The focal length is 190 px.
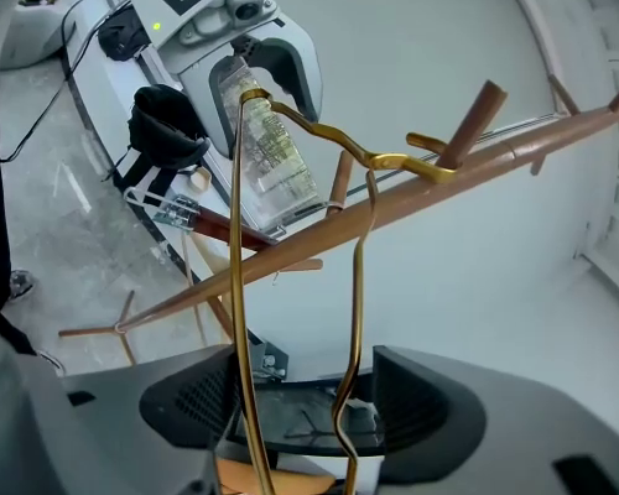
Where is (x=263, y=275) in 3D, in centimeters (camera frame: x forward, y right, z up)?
(22.5, -5.7, -3.4)

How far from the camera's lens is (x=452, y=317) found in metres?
1.01

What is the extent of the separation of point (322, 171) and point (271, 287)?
0.67 m

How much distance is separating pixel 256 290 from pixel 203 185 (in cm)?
66.2

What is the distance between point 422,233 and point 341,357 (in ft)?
3.34

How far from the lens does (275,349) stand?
45.83 inches

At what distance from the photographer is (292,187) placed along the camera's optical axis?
117.8cm

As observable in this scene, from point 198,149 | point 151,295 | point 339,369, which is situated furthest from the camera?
point 339,369

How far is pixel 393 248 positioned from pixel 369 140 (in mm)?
513

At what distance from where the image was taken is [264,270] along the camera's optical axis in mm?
218

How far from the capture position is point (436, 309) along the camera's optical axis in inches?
38.96

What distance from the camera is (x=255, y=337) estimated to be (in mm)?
1238

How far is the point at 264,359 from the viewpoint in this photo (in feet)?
3.53

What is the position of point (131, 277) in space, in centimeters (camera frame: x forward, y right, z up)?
(72.0, -90.2, -14.4)

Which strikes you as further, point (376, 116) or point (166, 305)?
point (376, 116)

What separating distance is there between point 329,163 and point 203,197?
2.225ft

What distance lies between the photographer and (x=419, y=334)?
3.654ft

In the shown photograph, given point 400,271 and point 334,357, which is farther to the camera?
point 334,357

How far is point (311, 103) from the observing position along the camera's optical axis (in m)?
0.16

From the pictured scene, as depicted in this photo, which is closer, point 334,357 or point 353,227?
point 353,227

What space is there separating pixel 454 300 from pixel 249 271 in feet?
4.00

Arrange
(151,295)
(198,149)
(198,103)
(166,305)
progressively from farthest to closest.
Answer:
(151,295) → (198,149) → (166,305) → (198,103)

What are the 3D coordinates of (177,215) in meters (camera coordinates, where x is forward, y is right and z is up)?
(0.138, -0.112, 0.028)
